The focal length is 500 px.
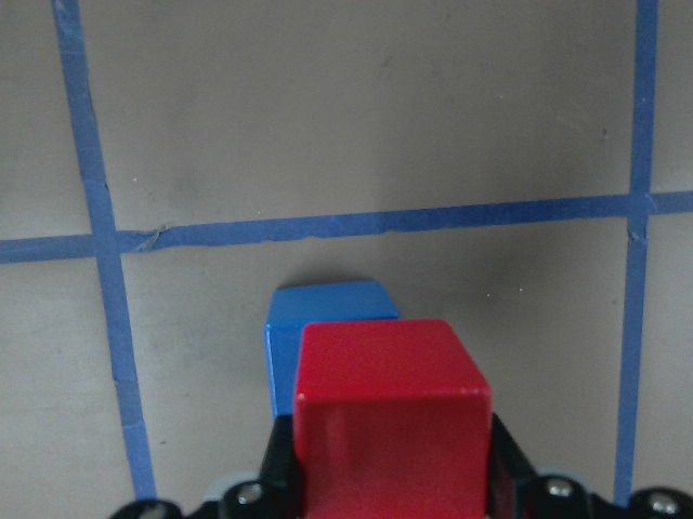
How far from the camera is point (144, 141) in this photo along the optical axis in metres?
0.207

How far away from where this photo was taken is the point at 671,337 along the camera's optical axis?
9.66 inches

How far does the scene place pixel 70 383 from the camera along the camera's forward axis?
8.81 inches

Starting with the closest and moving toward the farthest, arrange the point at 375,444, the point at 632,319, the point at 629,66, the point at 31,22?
the point at 375,444 → the point at 31,22 → the point at 629,66 → the point at 632,319

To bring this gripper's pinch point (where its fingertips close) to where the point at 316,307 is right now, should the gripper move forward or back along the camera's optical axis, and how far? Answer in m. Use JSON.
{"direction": "forward", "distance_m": 0.034}

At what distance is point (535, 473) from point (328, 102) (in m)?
0.158

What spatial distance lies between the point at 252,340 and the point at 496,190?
0.129 meters

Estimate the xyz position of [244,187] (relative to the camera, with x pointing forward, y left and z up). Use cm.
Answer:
(21.4, 4.7, 2.9)

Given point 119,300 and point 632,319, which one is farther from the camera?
point 632,319

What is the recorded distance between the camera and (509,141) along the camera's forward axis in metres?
0.220

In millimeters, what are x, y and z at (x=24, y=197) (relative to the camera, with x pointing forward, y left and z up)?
(207, 136, 24)

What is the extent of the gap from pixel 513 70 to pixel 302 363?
0.157 m

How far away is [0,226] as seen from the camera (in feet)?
0.683

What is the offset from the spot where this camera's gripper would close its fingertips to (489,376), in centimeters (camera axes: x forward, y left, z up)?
(8.1, -5.5, 0.2)

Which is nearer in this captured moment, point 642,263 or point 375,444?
point 375,444

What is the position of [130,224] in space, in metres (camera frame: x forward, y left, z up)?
(0.213, 0.095, 0.014)

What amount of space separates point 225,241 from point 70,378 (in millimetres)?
94

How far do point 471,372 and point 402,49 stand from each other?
5.51 inches

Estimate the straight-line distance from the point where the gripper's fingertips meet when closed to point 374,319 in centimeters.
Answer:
4.2

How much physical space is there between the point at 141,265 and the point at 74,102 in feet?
0.234

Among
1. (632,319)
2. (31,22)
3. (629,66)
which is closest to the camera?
(31,22)

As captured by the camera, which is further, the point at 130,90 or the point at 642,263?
the point at 642,263

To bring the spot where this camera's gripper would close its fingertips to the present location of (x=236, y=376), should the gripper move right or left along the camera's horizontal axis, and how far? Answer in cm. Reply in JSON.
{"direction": "left", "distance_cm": 6.4}

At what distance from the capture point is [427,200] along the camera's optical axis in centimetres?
22.2

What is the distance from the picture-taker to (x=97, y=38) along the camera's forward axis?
0.198 m

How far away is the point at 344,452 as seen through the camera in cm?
12.7

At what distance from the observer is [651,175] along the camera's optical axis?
22.9 cm
